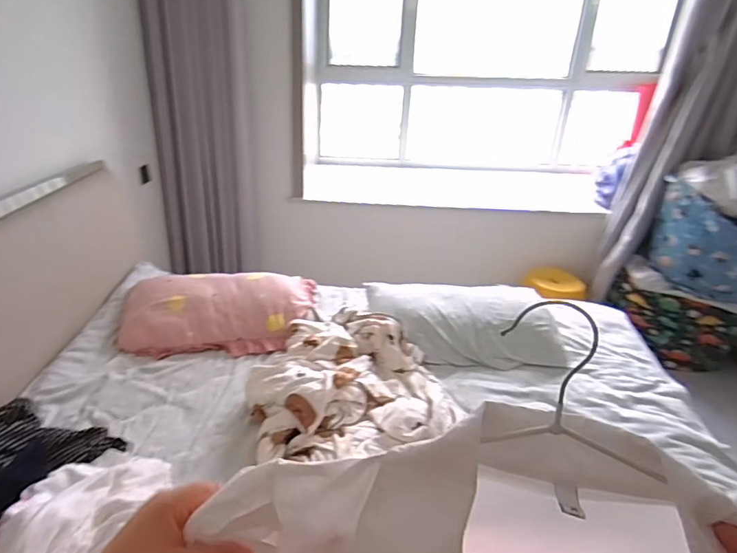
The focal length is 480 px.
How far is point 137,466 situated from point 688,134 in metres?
2.743

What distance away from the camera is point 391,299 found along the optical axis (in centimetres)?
183.2

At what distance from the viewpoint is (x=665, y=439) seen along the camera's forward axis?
4.672ft

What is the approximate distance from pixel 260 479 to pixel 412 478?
0.113 meters

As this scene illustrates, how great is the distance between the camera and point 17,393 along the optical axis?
1.312m

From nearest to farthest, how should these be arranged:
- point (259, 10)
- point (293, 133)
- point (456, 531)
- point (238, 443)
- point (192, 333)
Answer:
1. point (456, 531)
2. point (238, 443)
3. point (192, 333)
4. point (259, 10)
5. point (293, 133)

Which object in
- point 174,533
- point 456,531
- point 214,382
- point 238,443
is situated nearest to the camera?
point 456,531

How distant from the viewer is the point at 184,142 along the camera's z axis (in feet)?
8.072

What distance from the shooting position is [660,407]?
5.125 ft

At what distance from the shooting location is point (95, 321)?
1.621 meters

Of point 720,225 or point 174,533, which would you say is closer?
point 174,533

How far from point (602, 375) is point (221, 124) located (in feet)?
6.714

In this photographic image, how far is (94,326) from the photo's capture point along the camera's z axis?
1607 mm

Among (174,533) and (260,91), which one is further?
(260,91)

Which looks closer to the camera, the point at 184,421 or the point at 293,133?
the point at 184,421

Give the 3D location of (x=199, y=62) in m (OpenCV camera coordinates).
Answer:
(-0.848, -1.065, 2.277)

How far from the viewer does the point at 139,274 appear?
1.899m

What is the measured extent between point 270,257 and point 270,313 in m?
1.179

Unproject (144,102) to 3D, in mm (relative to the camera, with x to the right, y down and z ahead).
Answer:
(-1116, -866, 2259)

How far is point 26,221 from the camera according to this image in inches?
53.43

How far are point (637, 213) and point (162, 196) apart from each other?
2.530 m

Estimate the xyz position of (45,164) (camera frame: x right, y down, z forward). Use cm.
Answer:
(-121.9, -42.0, 169.5)

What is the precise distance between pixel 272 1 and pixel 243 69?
0.356 meters
